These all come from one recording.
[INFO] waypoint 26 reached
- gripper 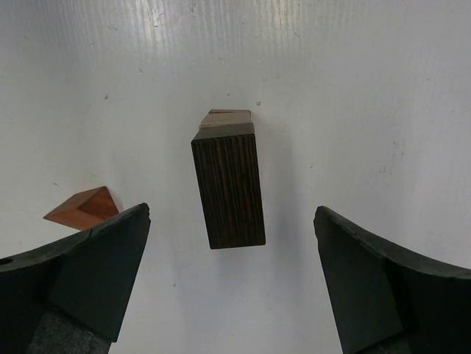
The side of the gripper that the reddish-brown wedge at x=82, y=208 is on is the left.
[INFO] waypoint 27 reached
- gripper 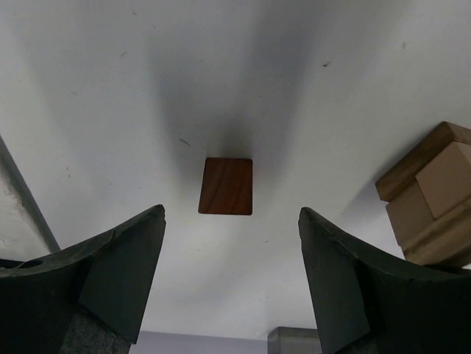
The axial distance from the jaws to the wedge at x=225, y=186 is 0.8 in.
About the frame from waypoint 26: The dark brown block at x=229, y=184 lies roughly 0.6 in from the fingertips.
